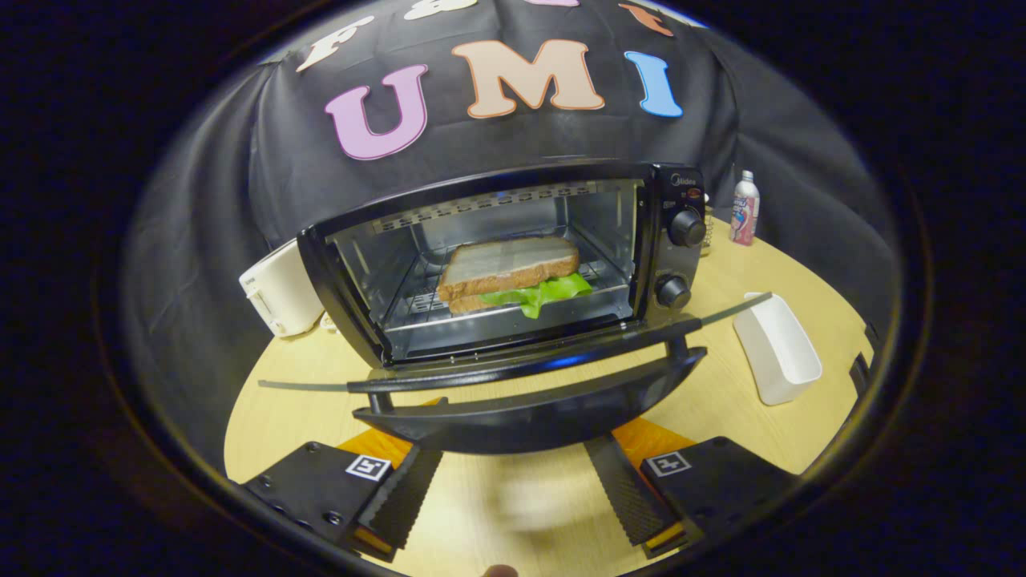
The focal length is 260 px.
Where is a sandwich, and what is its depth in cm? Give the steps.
Position in the image: (518, 271)
Edges: (438, 287), (578, 273)
Apparent size = sqrt((578 - 438)**2 + (287 - 273)**2) = 141 px
True size ~ 11.4 cm
Distance from the camera = focal length * true size / apparent size = 260 * 11.4 / 141 = 21.0 cm
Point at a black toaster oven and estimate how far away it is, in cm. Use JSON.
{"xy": [625, 207], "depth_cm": 20.6}
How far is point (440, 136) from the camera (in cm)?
49.1
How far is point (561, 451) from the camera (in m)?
0.17
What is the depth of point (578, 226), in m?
0.34
